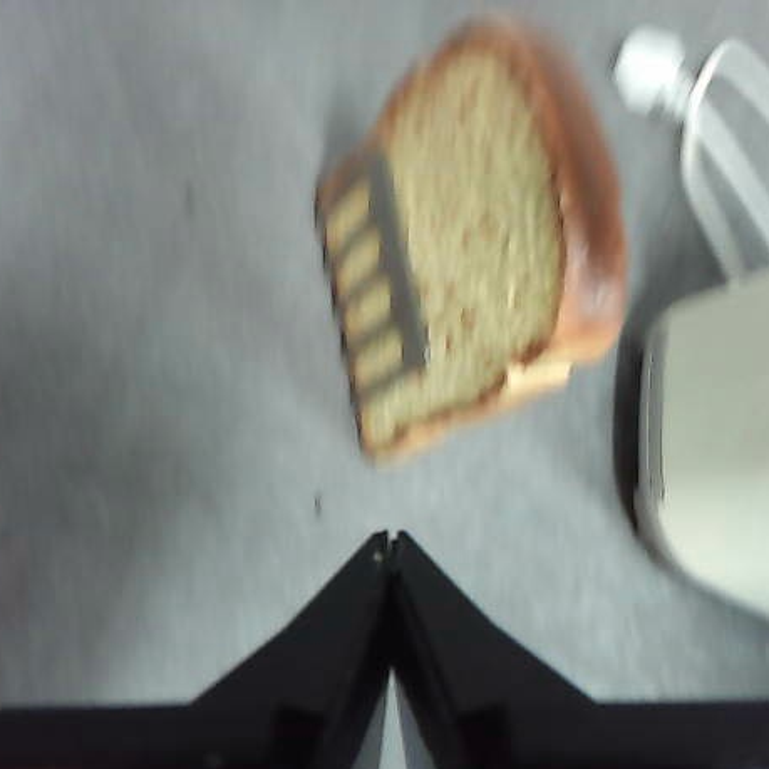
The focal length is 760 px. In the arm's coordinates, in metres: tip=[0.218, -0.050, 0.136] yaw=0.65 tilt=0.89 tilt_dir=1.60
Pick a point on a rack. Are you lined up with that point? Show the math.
Rack: at (399, 265)
Spot straight below the gripper: (140, 605)
Gap right in the picture ≈ 0.062 m
Gap up in the picture ≈ 0.113 m
Picture right, in the arm's axes = (cos(yaw), sin(yaw)) = (cos(0.65), sin(0.65)) = (0.796, 0.605)
Picture up, in the arm's axes = (-sin(yaw), cos(yaw)) = (-0.605, 0.796)
Move = gap right × picture right + gap up × picture up = 0.062 × (0.796, 0.605) + 0.113 × (-0.605, 0.796) = (-0.019, 0.127) m
Goal = tip + move = (0.218, -0.050) + (-0.019, 0.127) = (0.199, 0.077) m
Length of the move = √((-0.019)² + 0.127²) = 0.128 m
Lined up (within 0.02 m)? 0.128 ≥ 0.02, so no
